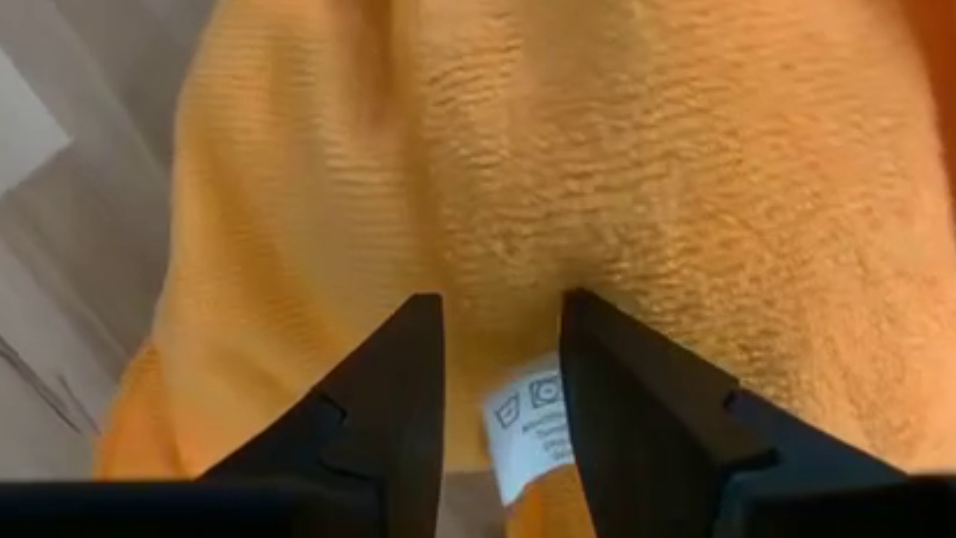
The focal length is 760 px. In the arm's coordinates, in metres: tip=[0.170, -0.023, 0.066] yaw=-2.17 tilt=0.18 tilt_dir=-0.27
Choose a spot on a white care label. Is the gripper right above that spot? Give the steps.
White care label: pixel (513, 432)
Spot straight below the gripper: (514, 313)
Offset right in the image ≈ -0.001 m
Offset up in the image ≈ -0.019 m
Image right, in the arm's axes = (cos(yaw), sin(yaw)) = (cos(-2.17), sin(-2.17)) = (-0.564, -0.826)
Image up, in the arm's axes = (-sin(yaw), cos(yaw)) = (0.826, -0.564)
Move = offset right × image right + offset up × image up = -0.001 × (-0.564, -0.826) + (-0.019) × (0.826, -0.564) = (-0.015, 0.012) m
New position = tip + move = (0.170, -0.023) + (-0.015, 0.012) = (0.155, -0.011) m
Length of the move = √((-0.015)² + 0.012²) = 0.019 m
Lined up (within 0.02 m)? 0.019 < 0.02, so yes
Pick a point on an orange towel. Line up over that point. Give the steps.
Orange towel: pixel (483, 242)
Spot straight below the gripper: (514, 313)
Offset right in the image ≈ -0.005 m
Offset up in the image ≈ 0.011 m
Image right, in the arm's axes = (cos(yaw), sin(yaw)) = (cos(-2.17), sin(-2.17)) = (-0.564, -0.826)
Image up, in the arm's axes = (-sin(yaw), cos(yaw)) = (0.826, -0.564)
Move = offset right × image right + offset up × image up = -0.005 × (-0.564, -0.826) + 0.011 × (0.826, -0.564) = (0.012, -0.002) m
New position = tip + move = (0.170, -0.023) + (0.012, -0.002) = (0.182, -0.025) m
Length of the move = √(0.012² + (-0.002)²) = 0.012 m
Lined up already (within 0.02 m)? 0.012 < 0.02, so yes
